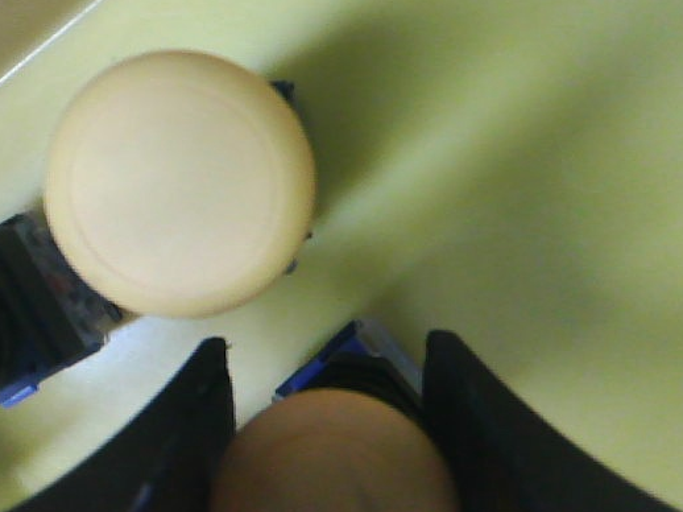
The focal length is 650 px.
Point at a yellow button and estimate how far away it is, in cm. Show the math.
Location: (181, 178)
Edge pixels: (48, 170), (312, 198)
Span in the image = sqrt((312 - 48)^2 + (198 - 170)^2) = 265 px
Physical span: about 3.7 cm
Depth = focal length * physical span / span in the image = 650 * 3.7 / 265 = 9.1 cm
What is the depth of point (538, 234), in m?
0.165
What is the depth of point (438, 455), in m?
0.093
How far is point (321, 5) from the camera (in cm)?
16.2
